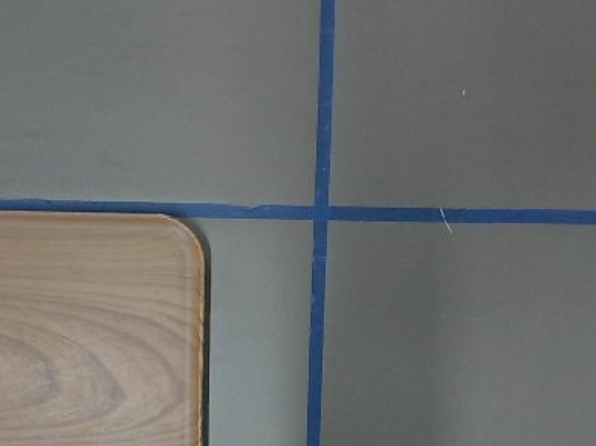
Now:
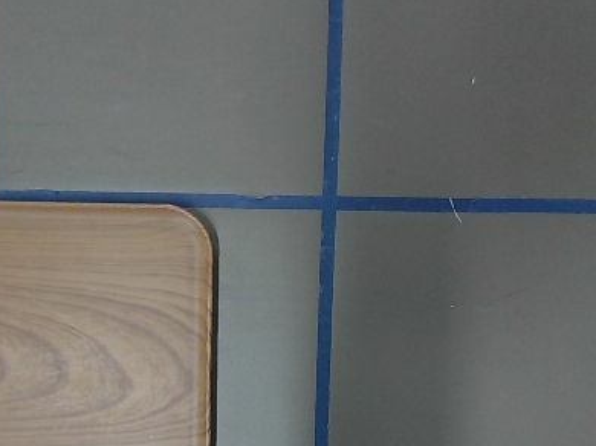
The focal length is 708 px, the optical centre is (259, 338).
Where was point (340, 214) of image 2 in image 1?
[331, 224]
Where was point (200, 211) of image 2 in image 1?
[192, 221]
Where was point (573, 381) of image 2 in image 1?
[563, 390]
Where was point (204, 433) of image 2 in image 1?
[195, 442]
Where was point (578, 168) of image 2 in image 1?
[567, 179]
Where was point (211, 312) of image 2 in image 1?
[203, 321]
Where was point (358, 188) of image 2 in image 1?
[349, 198]
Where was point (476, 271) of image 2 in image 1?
[466, 281]
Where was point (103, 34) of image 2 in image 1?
[95, 44]
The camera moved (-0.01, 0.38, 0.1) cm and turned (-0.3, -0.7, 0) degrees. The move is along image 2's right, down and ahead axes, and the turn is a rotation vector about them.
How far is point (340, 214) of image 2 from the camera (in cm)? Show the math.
In image 1: (331, 224)
Lens distortion: small
Corrected for the turn = (331, 224) rotated by (0.3, 0.7, 0) degrees = (340, 220)
Shift in y = 220 - 214 = 6 px, too small to triangulate
Depth by eye: about 50.0 cm
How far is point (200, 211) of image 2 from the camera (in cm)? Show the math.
In image 1: (192, 221)
Lens distortion: small
Corrected for the turn = (192, 221) rotated by (0.3, 0.7, 0) degrees = (201, 217)
Shift in y = 217 - 211 = 6 px, too small to triangulate
Depth by eye: about 50.1 cm
